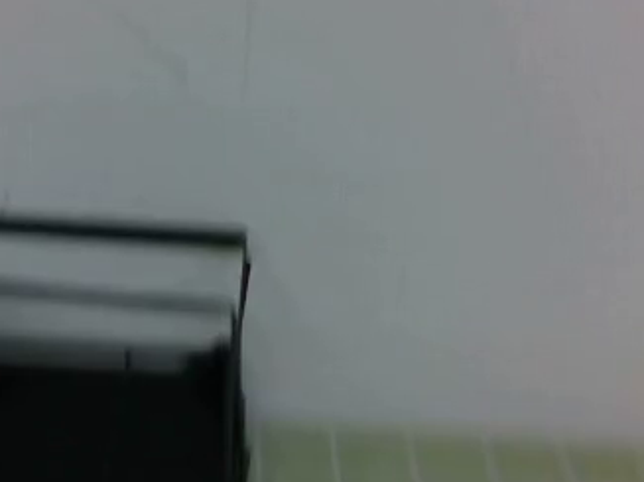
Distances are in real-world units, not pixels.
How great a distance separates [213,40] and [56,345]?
0.231m

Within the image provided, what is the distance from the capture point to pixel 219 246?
742 mm

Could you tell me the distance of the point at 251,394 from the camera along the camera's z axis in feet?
2.563

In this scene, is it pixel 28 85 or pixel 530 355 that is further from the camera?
pixel 530 355

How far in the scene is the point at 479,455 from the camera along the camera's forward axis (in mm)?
770

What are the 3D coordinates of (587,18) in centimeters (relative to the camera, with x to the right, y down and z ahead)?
(14.8, -12.5, 69.7)

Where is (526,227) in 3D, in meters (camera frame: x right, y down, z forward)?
(0.124, -0.008, 0.744)

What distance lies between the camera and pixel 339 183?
0.727 metres

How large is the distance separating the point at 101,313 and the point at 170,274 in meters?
0.053

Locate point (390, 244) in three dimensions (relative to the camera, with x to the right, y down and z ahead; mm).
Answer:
(42, 2, 744)

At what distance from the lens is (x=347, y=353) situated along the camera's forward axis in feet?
2.538

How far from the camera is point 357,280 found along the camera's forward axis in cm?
75.3

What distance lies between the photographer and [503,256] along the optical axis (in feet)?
2.464

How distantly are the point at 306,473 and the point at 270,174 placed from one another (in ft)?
0.605

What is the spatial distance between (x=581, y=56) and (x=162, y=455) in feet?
1.098

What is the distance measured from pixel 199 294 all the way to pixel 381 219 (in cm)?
12.6

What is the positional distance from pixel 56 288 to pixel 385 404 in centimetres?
22.8

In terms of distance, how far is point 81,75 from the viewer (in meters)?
0.692

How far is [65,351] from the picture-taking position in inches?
30.40

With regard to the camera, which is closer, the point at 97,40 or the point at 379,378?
the point at 97,40

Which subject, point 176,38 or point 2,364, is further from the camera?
point 2,364
